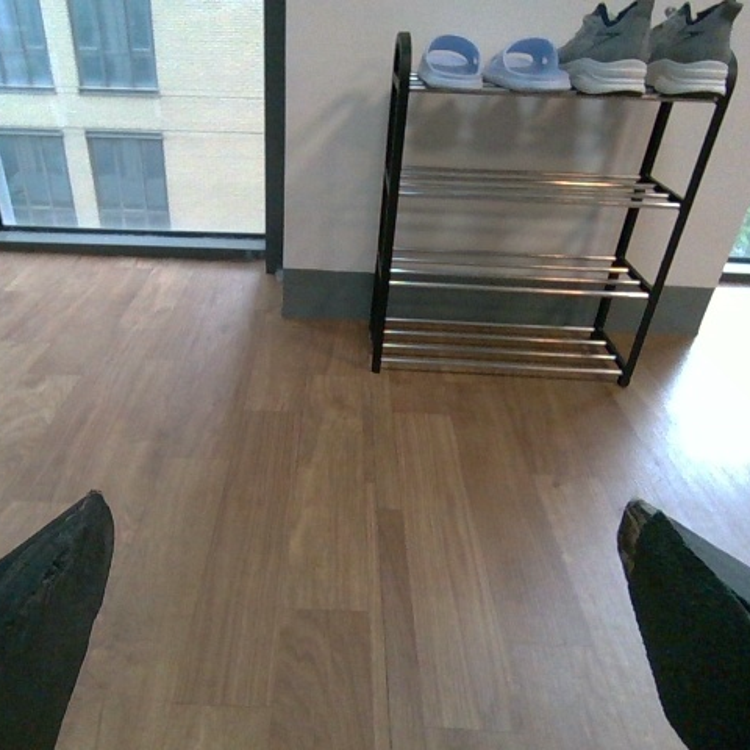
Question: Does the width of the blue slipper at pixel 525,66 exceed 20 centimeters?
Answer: no

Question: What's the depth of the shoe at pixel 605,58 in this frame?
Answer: about 93.0 centimeters

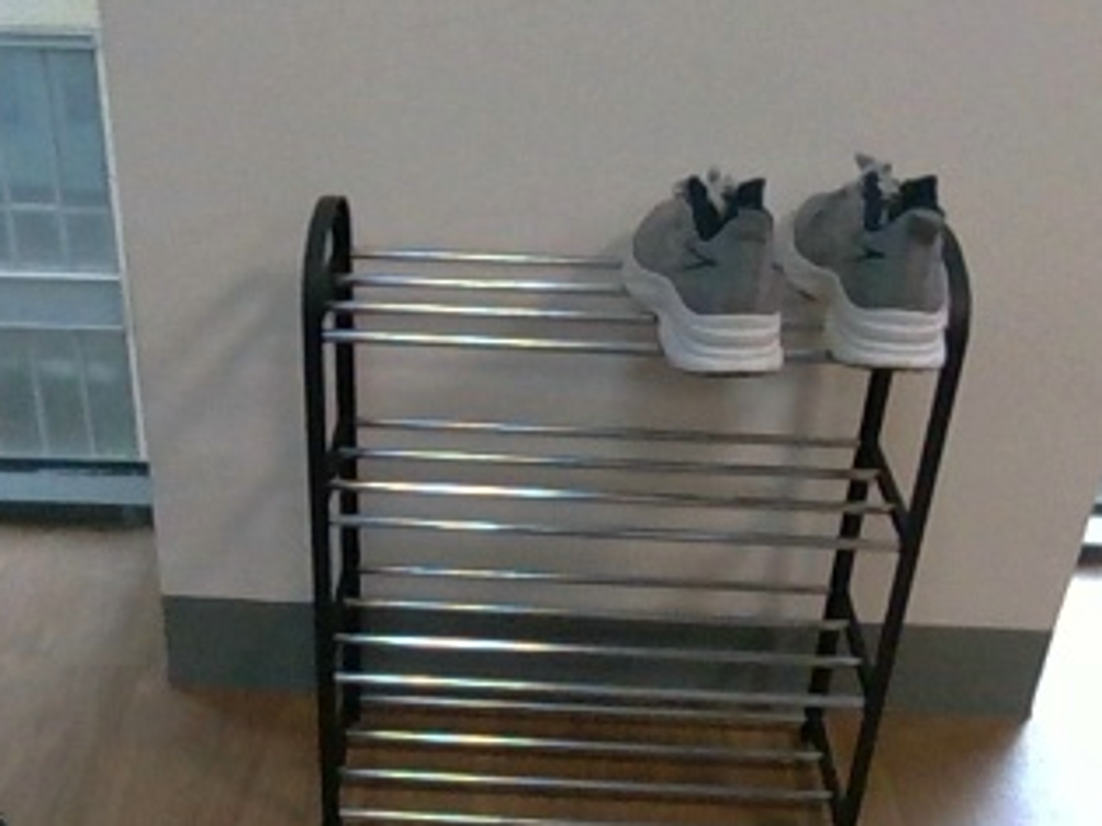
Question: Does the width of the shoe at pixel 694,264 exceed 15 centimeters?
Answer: no

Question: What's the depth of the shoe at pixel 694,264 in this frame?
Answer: about 99.7 centimeters

